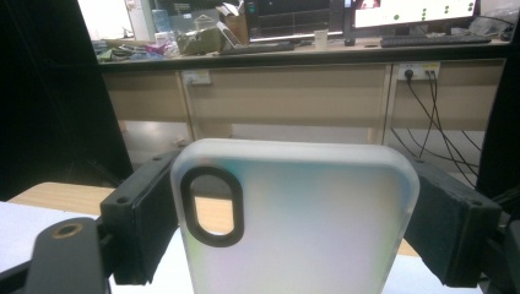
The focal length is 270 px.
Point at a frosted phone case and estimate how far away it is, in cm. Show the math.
Position in the image: (325, 195)
Edge pixels: (178, 216), (410, 216)
Size in pixels = 410 - 178 = 232 px
Physical size ≈ 6.8 cm
Distance = focal length * physical size / size in pixels = 270 * 6.8 / 232 = 7.9 cm
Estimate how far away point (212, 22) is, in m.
1.693
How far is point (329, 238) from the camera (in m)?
0.081
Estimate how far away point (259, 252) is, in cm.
8.5
